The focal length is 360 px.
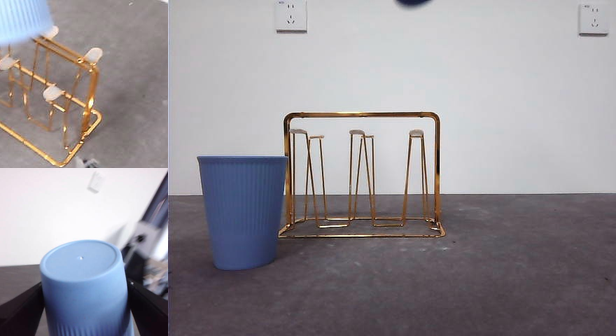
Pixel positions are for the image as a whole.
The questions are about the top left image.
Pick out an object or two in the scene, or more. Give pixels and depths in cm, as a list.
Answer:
- cup rack [35,100]: 62.9 cm

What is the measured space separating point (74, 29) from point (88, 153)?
0.300m

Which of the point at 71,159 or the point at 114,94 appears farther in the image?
the point at 114,94

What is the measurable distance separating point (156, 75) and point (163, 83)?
22mm

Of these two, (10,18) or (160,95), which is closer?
(10,18)

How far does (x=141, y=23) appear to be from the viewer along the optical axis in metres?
0.804

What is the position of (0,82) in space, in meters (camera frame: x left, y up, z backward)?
(0.153, 0.003, -0.646)

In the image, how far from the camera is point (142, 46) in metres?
0.755

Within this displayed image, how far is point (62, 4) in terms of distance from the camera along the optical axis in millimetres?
819

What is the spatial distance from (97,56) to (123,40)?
26.3 centimetres

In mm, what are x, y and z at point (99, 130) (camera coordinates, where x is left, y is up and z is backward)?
(-25, -78, -606)

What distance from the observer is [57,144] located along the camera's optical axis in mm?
576

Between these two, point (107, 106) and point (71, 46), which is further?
point (71, 46)

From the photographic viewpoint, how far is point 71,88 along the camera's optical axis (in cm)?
65.9

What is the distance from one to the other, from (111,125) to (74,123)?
0.209ft

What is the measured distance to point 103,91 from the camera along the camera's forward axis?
66.4 cm

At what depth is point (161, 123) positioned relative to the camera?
634mm

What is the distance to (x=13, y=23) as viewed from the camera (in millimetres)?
259
